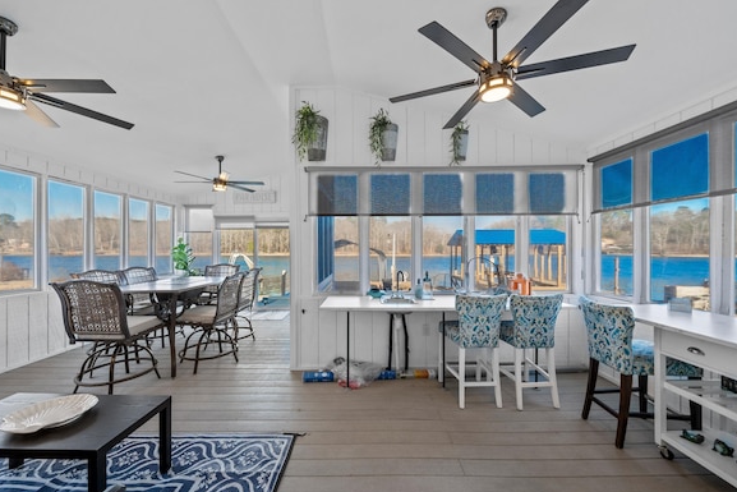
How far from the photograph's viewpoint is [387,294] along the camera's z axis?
147 inches

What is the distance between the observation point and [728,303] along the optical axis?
2.38 meters

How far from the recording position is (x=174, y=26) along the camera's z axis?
2551mm

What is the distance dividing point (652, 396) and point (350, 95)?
3976mm

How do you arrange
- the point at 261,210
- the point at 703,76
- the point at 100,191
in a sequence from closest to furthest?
the point at 703,76
the point at 100,191
the point at 261,210

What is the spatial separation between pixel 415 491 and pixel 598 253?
319cm

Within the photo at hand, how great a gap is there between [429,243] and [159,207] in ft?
17.7

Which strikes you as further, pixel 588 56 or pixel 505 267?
pixel 505 267

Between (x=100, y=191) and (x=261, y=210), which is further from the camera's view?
(x=261, y=210)

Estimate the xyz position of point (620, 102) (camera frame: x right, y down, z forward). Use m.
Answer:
(2.14, -1.21, 2.90)

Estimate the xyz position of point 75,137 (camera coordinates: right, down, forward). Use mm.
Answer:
(-3306, -1223, 3924)

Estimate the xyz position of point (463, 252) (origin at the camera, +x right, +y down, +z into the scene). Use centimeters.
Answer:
(109, 8, 391)

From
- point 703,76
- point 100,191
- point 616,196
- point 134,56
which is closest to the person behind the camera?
point 703,76

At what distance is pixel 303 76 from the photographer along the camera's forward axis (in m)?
3.51

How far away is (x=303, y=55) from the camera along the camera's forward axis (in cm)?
315

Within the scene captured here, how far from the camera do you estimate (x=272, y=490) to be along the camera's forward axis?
186 centimetres

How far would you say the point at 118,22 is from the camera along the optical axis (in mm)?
2445

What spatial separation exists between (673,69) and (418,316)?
2.86 m

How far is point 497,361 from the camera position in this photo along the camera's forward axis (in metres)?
2.91

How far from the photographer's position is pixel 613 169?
347cm

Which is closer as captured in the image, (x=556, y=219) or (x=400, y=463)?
(x=400, y=463)

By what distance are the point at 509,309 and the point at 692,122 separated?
2.02 metres

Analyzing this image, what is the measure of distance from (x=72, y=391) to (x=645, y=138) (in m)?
5.67
